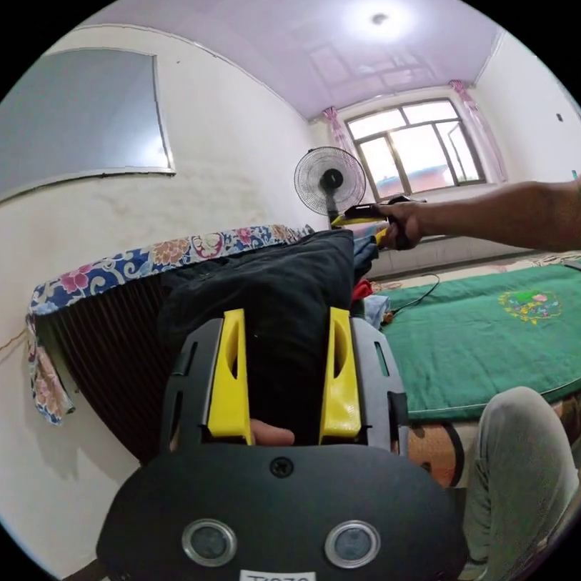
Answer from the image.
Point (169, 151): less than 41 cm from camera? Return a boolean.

False

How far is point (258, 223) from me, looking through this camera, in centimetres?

Approx. 138.2 cm.

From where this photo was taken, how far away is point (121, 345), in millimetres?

Approx. 421 mm.

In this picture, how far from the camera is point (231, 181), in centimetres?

Approx. 122.9 cm.

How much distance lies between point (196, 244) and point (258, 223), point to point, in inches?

Approx. 26.4 in.

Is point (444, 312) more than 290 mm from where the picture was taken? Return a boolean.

True

